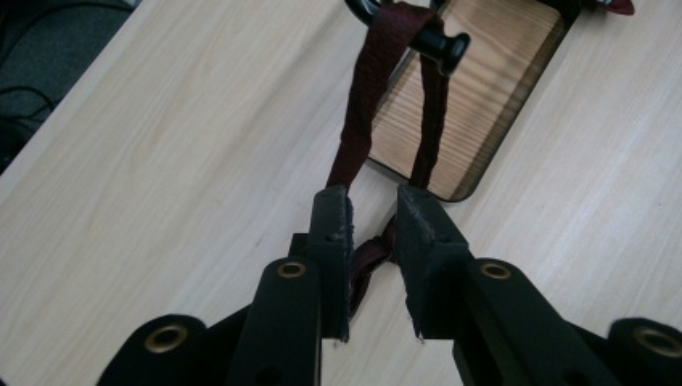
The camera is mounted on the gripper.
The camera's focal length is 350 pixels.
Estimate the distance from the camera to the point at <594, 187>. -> 270 millimeters.
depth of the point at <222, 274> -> 294 millimeters.
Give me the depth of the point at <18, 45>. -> 1282 millimeters.
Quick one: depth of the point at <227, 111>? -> 323 millimeters.
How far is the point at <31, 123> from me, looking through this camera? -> 1220 millimeters.
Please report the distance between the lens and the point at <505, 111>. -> 282 millimeters.
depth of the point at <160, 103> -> 334 millimeters.
